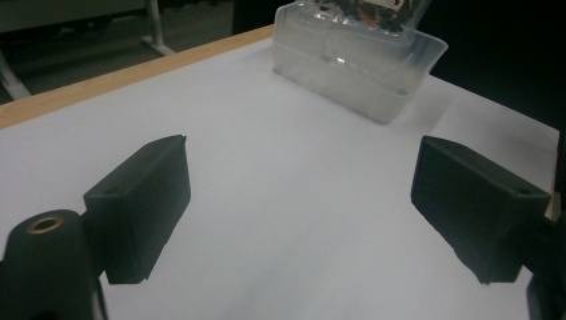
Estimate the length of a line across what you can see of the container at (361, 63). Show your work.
True span: about 24.0 cm
Opposite edges: (276, 29), (419, 84)
Span in the image = sqrt((419 - 276)^2 + (84 - 29)^2) = 153 px
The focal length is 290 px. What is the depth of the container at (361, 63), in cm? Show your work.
Distance from the camera = focal length * true span / span in the image = 290 * 24.0 / 153 = 45.5 cm
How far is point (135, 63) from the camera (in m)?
1.59
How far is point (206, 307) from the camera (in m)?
0.21
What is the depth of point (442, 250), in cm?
27.5
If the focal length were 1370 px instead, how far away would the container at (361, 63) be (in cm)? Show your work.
Distance from the camera = focal length * true span / span in the image = 1370 * 24.0 / 153 = 214.9 cm
